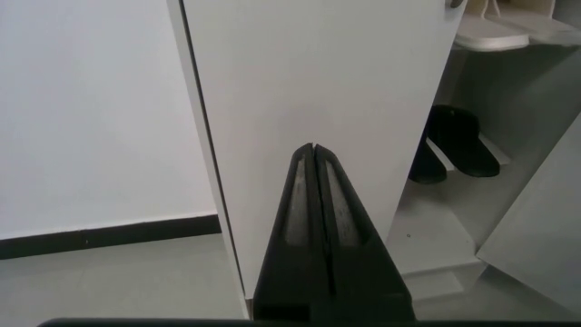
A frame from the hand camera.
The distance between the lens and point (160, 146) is 59.7 centimetres.
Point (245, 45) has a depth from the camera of 22.1 centimetres.
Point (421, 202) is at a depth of 67.9 centimetres.
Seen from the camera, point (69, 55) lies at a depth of 47.1 centimetres.
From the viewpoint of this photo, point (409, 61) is 26.1 centimetres away.
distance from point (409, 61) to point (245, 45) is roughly 14.4 centimetres
